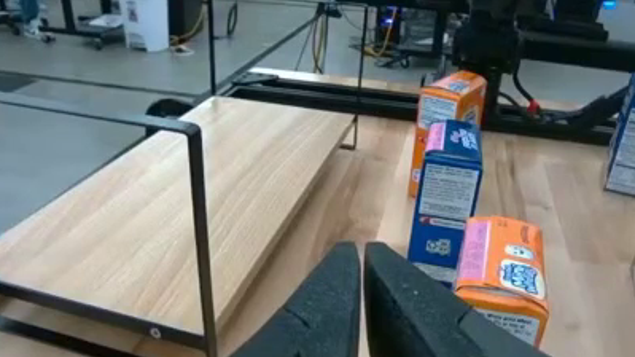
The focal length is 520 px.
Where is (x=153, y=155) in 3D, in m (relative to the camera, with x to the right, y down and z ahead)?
(-0.166, -0.023, 0.520)

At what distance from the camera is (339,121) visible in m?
0.626

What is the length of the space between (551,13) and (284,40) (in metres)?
3.852

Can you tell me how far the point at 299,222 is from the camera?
19.74 inches

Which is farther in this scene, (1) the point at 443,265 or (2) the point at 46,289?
(1) the point at 443,265

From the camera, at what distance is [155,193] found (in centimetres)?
45.5

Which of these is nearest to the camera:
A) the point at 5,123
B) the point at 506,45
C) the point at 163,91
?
the point at 506,45

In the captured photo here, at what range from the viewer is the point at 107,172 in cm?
48.5

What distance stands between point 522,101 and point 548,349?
51.1 cm

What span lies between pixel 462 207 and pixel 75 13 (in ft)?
16.319

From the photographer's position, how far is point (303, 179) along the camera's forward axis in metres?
0.491

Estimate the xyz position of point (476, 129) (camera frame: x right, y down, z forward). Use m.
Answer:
(0.127, -0.039, 0.412)

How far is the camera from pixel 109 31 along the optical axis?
4.223 meters

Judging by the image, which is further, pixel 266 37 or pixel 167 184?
pixel 266 37

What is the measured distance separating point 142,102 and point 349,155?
2758 mm

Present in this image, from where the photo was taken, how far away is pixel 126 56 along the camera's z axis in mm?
3965

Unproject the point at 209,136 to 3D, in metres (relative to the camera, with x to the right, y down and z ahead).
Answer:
(-0.121, -0.047, 0.574)

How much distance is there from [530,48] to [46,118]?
268.1 centimetres

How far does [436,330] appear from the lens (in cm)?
6.8

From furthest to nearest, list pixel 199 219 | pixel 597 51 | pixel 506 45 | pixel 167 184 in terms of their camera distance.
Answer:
pixel 597 51
pixel 506 45
pixel 167 184
pixel 199 219

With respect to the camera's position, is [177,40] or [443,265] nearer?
[443,265]

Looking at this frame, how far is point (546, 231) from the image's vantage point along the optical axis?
506 millimetres

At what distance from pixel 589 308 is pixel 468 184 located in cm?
15.1
